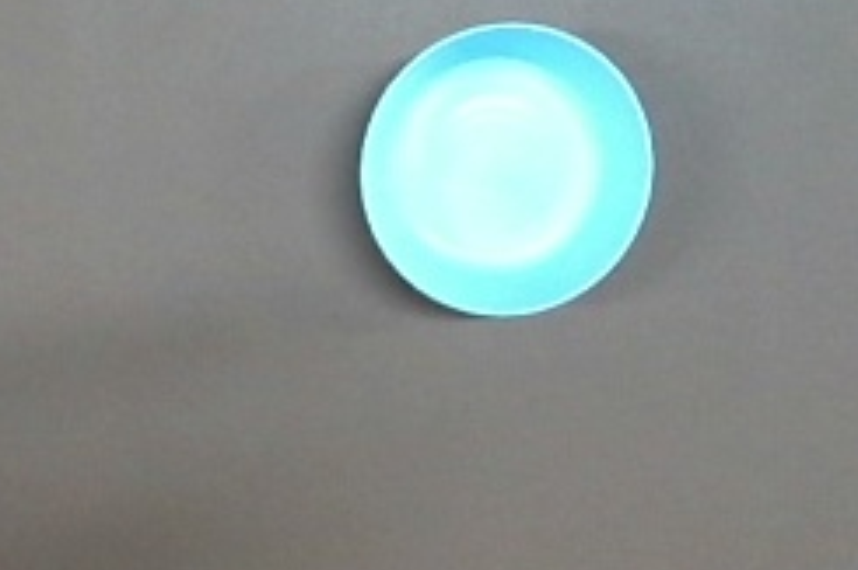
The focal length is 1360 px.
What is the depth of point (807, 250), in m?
0.59
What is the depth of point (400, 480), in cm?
63.1
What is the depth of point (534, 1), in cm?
57.8
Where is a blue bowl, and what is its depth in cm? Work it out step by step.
Position in the image: (502, 173)
Opposite edges: (358, 171), (653, 171)
Span in pixels = 653 - 358 = 295 px
Actual span ≈ 12.4 cm
Distance = focal length · actual span / span in pixels = 1360 · 12.4 / 295 = 57.2 cm
